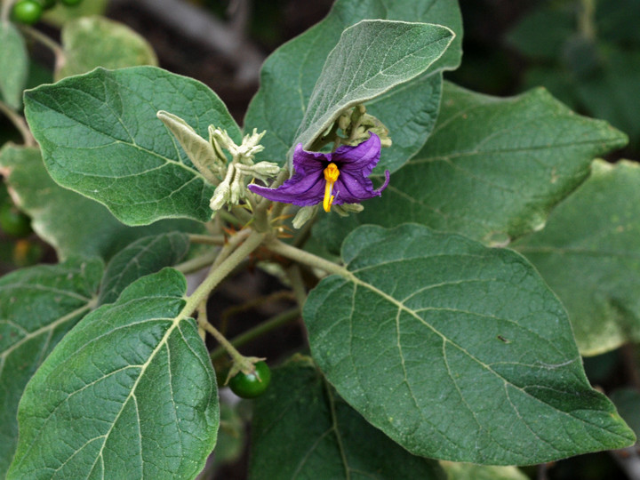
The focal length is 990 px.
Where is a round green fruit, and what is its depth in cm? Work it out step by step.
Location: (252, 381)
Edge pixels: (233, 392), (270, 371)
Size in pixels = √((270 - 233)² + (392 - 371)²) = 43 px
Real size ≈ 1.3 cm
Distance = focal length · real size / size in pixels = 990 · 1.3 / 43 = 29.9 cm
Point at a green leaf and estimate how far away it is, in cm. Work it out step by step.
Location: (455, 352)
Edge pixels: (327, 277), (623, 445)
Size in pixels = √((623 - 327)² + (445 - 277)²) = 340 px
Real size ≈ 9.2 cm
Distance = focal length · real size / size in pixels = 990 · 9.2 / 340 = 26.8 cm
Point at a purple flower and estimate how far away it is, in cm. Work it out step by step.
Location: (329, 176)
Edge pixels: (251, 190), (388, 171)
Size in pixels = √((388 - 251)² + (190 - 171)²) = 138 px
Real size ≈ 3.5 cm
Distance = focal length · real size / size in pixels = 990 · 3.5 / 138 = 25.1 cm
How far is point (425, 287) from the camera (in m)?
0.279
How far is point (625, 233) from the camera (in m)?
0.375
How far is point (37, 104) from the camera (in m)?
0.265
